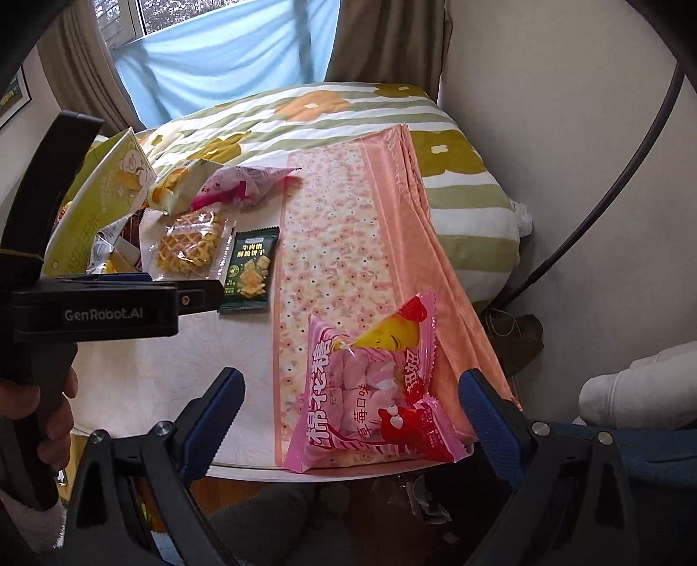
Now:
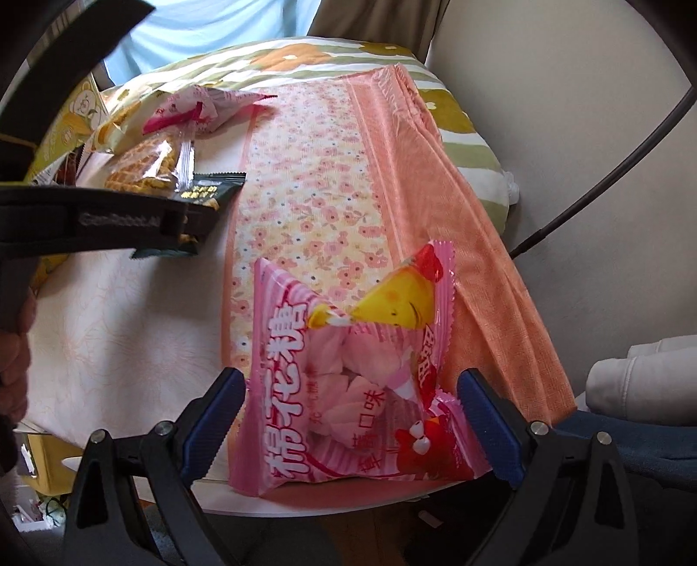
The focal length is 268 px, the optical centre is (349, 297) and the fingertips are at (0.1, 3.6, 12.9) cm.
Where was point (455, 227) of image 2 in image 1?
[433, 284]
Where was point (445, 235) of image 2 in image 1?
[427, 290]
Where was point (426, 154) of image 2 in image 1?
[416, 226]
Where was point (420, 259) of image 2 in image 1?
[408, 307]
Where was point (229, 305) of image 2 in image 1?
[278, 342]
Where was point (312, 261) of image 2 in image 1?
[338, 310]
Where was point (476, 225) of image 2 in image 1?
[445, 283]
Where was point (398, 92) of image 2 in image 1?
[401, 162]
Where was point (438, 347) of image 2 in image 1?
[423, 365]
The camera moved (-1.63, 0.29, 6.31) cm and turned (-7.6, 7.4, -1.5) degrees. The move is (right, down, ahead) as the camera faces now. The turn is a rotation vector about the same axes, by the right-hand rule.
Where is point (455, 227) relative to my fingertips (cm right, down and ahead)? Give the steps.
In image 1: (433, 284)
Lens distortion: too large to triangulate
Depth: about 12.0 cm
Right of the camera: about 5.2 cm
Down from the camera: about -3.4 cm
From the fingertips = (right, down, depth) - fingertips = (5.2, -3.4, 12.0) - (0.1, 3.6, 12.9) = (5.1, -7.0, -0.9) cm
If I closed now, would that point be between the fingertips? no
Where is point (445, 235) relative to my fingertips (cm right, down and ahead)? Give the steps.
In image 1: (427, 290)
Lens distortion: small
Corrected for the turn = (427, 290) rotated by (7.6, -7.4, 1.5) degrees = (392, 256)
Parallax in x = 392 - 445 = -53 px
Pixels from centre = 392 - 349 = 43 px
Depth = (focal length * move right - pixels from centre * move ahead) / parallax = (268 * (-1.63) - 43 * 6.31) / (-53) = (-436.84 - 271.33) / (-53) = -708.17 / (-53) = 13.4 cm
Right of the camera: about 5.2 cm
Down from the camera: about -3.3 cm
From the fingertips = (right, down, depth) - fingertips = (5.2, -3.3, 13.4) - (0.1, 3.6, 12.9) = (5.1, -6.9, 0.5) cm
If I closed now, would that point be between the fingertips? no
